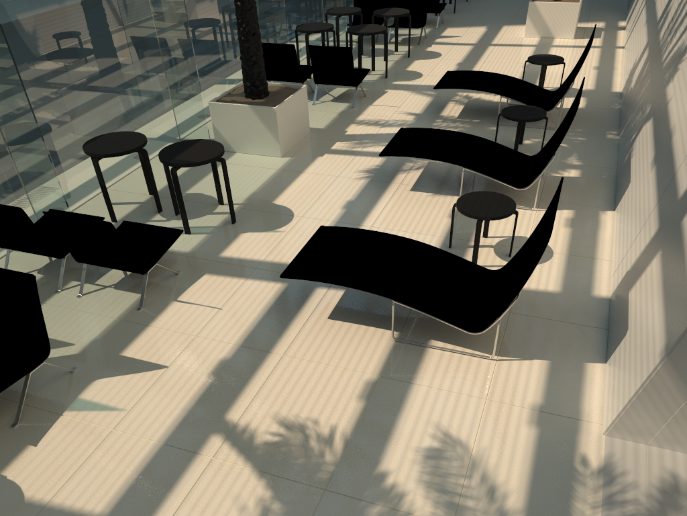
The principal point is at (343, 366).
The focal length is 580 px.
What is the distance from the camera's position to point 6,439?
417 centimetres

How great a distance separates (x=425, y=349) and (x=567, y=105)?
6427mm

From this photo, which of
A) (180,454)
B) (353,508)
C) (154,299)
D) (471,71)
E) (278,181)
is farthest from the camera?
(471,71)

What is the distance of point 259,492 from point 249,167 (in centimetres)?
525

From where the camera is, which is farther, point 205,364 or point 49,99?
point 49,99

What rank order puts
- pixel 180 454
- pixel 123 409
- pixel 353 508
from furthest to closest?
pixel 123 409, pixel 180 454, pixel 353 508

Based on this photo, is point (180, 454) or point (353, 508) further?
point (180, 454)

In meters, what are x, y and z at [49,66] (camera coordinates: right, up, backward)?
(-3.11, 3.17, -6.19)

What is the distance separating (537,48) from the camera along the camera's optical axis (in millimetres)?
11662

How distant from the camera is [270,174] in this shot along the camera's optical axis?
24.6 feet

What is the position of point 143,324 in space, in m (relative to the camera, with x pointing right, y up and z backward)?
(-1.76, 0.38, -5.14)

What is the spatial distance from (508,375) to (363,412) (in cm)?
117

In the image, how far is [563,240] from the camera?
5.97 metres

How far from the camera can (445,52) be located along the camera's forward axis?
11693 mm

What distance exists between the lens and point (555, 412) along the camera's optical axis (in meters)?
4.16

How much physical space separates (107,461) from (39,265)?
9.91 ft

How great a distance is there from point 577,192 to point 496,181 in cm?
95

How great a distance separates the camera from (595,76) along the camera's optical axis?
10107 millimetres

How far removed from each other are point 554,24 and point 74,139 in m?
10.1

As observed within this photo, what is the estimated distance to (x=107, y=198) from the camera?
6.44 m

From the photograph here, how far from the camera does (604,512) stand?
3.52 meters

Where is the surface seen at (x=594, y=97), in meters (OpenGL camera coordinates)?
(3.98, 4.26, -9.26)

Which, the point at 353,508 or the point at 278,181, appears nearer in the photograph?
the point at 353,508
